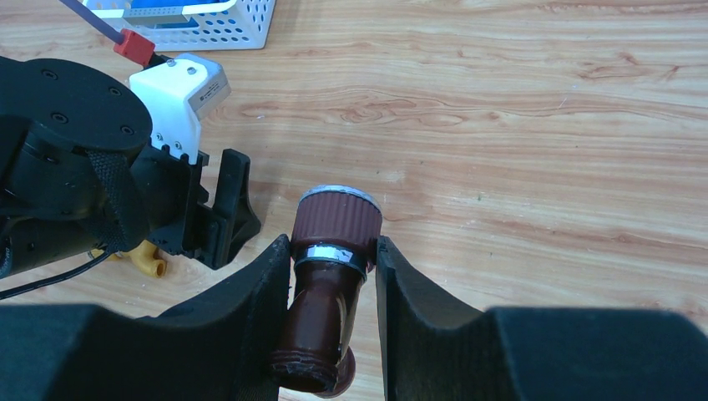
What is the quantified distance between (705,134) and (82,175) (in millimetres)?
473

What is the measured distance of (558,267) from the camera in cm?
31.5

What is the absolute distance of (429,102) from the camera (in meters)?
0.385

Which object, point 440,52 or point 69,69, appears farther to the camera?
point 440,52

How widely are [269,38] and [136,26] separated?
0.158m

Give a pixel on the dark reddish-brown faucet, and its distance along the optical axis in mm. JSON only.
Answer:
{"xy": [332, 288], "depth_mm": 122}

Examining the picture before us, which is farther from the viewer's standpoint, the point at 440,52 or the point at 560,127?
the point at 440,52

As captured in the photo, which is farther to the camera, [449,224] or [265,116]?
[265,116]

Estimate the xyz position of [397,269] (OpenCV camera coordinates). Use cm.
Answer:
(1.4, 2.1, 10.4)

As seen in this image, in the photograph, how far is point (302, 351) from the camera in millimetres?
101

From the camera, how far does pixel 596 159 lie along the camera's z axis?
0.333 meters

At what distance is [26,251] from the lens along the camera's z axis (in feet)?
0.618

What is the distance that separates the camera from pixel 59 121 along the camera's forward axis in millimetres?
156

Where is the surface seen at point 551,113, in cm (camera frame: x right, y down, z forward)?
(19.9, -8.5, 35.4)

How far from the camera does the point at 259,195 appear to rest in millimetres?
397

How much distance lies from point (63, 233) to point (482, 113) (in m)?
0.359

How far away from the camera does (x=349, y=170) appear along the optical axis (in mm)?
383

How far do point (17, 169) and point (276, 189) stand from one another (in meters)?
0.245
